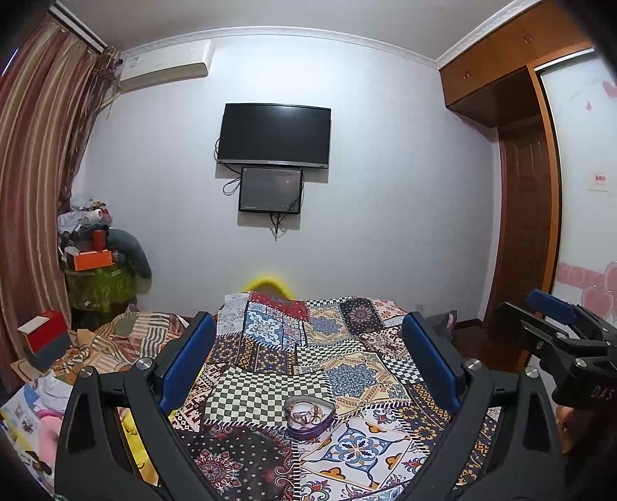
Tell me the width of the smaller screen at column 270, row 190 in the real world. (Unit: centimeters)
38.3
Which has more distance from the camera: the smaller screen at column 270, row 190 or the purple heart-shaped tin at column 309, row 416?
smaller screen
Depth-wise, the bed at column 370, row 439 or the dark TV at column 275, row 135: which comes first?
bed
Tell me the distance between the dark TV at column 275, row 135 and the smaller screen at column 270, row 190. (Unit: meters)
0.365
